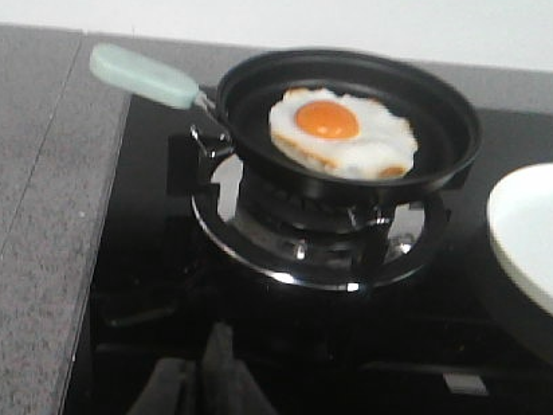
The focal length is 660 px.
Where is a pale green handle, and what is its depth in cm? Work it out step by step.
Position in the image: (121, 67)
Edges: (91, 56), (196, 96)
Span in pixels = sqrt((196 - 91)^2 + (96 - 56)^2) = 112 px
Actual span: about 6.3 cm
Depth = focal length * actual span / span in pixels = 660 * 6.3 / 112 = 37.1 cm
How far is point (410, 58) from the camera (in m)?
0.690
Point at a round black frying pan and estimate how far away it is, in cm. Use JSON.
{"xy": [443, 118], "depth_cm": 43.6}
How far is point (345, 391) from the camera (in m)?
0.354
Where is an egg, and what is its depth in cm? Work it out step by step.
Position in the image: (345, 137)
Edges: (269, 119), (415, 150)
Span in pixels = sqrt((415 - 269)^2 + (150 - 119)^2) = 149 px
Actual span: about 9.2 cm
Depth = focal length * actual span / span in pixels = 660 * 9.2 / 149 = 40.8 cm
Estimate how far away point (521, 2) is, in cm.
65.3
